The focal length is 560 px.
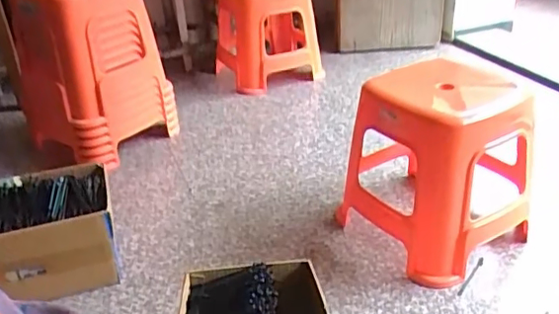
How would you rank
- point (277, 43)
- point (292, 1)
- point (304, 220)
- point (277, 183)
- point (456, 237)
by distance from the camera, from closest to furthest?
point (456, 237) → point (304, 220) → point (277, 183) → point (292, 1) → point (277, 43)

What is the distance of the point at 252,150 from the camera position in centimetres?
151.2

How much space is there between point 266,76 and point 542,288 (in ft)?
3.651

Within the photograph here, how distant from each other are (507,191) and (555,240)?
133mm

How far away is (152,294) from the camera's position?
3.376 feet

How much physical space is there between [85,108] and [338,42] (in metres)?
1.308

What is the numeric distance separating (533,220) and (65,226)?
905mm

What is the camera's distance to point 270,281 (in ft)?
2.527

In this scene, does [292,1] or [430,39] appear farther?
[430,39]

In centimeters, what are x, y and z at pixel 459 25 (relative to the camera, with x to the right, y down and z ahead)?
(73.8, -54.0, 228.1)

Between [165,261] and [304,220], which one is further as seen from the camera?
[304,220]

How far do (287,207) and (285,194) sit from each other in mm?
66

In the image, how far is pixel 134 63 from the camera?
54.51 inches

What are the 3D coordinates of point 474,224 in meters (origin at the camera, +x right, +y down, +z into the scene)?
(0.356, 0.123, 1.016)

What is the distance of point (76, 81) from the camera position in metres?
1.179

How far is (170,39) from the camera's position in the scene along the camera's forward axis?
177.2cm

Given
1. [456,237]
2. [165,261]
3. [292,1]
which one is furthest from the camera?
[292,1]

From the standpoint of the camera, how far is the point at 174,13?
154.5 centimetres

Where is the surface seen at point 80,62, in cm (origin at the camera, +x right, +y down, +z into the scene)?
(-40.3, -19.1, 112.9)

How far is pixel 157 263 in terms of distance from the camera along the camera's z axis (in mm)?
1113

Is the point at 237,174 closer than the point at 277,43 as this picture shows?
Yes

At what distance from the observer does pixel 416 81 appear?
3.735 ft

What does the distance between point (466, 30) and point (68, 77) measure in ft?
5.522
